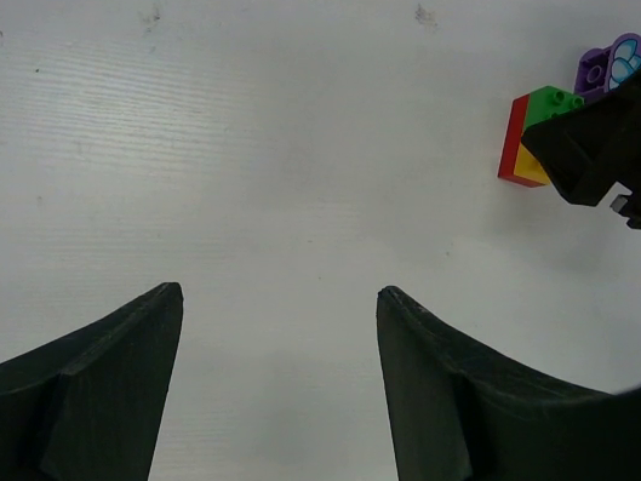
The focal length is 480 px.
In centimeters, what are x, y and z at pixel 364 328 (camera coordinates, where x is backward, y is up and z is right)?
(-34.2, -6.3, 3.1)

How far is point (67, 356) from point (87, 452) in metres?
0.02

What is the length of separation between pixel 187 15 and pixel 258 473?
314mm

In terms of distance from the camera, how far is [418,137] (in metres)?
0.35

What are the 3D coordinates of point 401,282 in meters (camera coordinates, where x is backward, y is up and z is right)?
(-0.350, -0.031, 0.059)

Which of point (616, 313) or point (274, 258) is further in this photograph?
point (616, 313)

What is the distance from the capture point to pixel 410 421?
10.7cm

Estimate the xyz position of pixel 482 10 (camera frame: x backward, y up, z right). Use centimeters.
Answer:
(-36.8, 17.7, 12.4)

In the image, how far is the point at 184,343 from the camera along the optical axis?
309 mm

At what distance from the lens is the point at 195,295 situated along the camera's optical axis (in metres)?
0.31

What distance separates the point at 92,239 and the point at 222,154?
3.95 inches

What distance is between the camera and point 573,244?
389 millimetres

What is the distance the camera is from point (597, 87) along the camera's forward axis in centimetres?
36.5

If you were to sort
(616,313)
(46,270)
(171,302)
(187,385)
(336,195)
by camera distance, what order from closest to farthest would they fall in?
(171,302)
(46,270)
(187,385)
(336,195)
(616,313)

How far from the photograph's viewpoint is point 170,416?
1.006ft

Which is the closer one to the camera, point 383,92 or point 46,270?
point 46,270

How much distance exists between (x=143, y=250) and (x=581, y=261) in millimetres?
336

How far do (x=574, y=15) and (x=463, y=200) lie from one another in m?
0.18

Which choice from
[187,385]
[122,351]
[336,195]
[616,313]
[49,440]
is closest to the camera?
[49,440]

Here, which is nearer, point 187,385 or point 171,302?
point 171,302

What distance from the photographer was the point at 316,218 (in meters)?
0.33

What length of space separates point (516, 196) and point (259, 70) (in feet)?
0.71

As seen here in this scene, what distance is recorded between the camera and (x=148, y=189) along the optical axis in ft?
0.99
